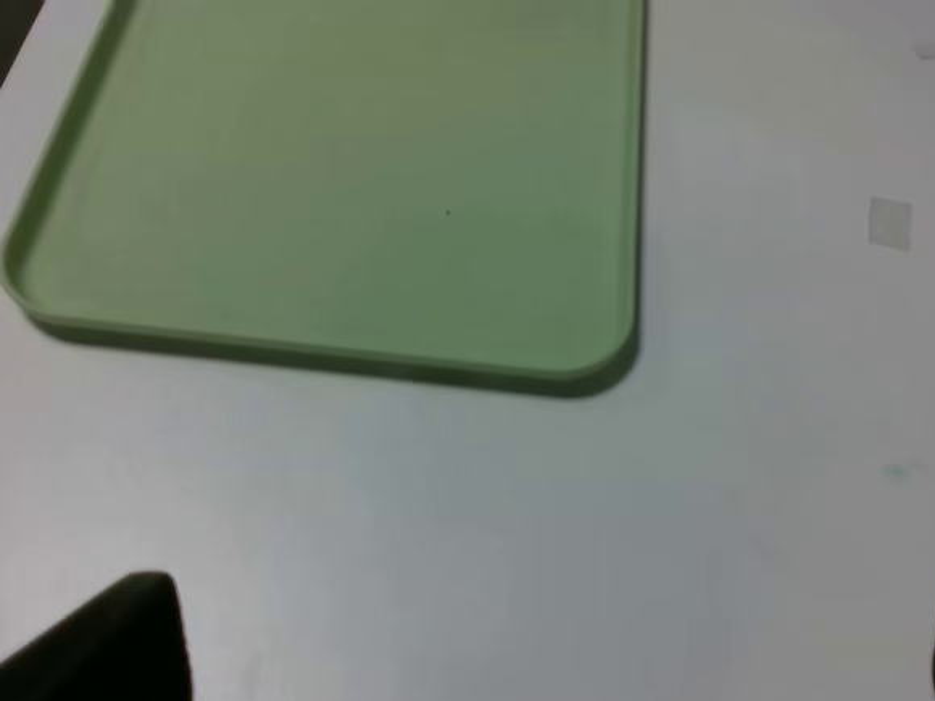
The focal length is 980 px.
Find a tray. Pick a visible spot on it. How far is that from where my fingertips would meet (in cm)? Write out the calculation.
Where the fingertips would meet: at (550, 630), depth: about 12.4 cm
Tray: at (366, 186), depth: about 43.2 cm
Forward = object depth - fingertip depth = 43.2 - 12.4 = 30.8 cm
Right of the fingertips: about -7.3 cm
Down from the fingertips: about -12.1 cm
Distance = sqrt(forward^2 + right^2 + down^2) = sqrt(30.8^2 + (-7.3)^2 + (-12.1)^2) = 33.9 cm
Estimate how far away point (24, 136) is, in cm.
44.7
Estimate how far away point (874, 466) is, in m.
0.370
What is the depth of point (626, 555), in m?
0.351
